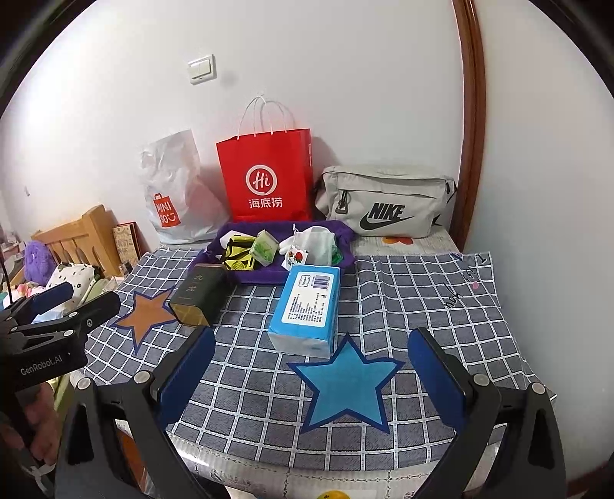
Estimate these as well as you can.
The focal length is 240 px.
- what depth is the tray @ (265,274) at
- ~46.5 cm
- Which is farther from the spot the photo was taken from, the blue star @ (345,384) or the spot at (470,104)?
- the spot at (470,104)
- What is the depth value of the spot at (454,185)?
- ~64.0 cm
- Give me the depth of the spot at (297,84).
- ~52.3 cm
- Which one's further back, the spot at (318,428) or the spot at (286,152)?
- the spot at (286,152)
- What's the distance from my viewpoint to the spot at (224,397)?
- ~28.8 cm
